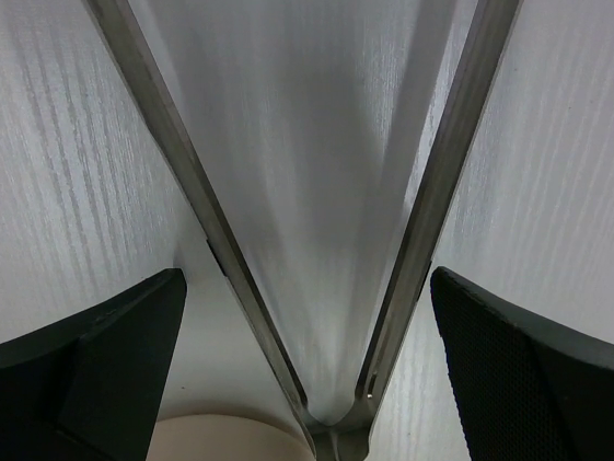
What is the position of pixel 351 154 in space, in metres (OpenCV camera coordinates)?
(0.014, -0.024, 0.136)

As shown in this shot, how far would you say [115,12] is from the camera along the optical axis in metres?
0.111

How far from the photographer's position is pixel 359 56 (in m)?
0.123

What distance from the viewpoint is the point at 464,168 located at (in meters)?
0.142

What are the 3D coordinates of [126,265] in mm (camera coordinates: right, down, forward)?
(-63, 12, 147)

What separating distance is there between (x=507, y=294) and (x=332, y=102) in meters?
0.104

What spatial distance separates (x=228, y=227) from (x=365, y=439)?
0.125 m

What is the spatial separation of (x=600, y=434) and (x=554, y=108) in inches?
4.16

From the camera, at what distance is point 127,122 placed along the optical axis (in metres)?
0.125

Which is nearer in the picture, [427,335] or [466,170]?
[466,170]

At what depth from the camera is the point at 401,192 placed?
0.144 meters

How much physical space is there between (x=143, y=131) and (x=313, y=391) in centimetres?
12.5

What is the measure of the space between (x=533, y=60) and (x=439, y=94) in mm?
30

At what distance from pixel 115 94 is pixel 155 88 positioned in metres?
0.012

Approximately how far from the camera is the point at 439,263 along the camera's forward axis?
0.159 m

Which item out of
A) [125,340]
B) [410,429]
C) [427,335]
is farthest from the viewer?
[410,429]

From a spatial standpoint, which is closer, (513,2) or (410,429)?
(513,2)

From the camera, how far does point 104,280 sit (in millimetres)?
149

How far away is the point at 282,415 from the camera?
18.8 cm

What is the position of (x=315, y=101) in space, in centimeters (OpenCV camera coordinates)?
(0.3, -3.9, 12.8)

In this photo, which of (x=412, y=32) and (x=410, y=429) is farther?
(x=410, y=429)

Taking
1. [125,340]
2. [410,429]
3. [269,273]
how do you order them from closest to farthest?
[125,340], [269,273], [410,429]

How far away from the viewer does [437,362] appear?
0.183 meters
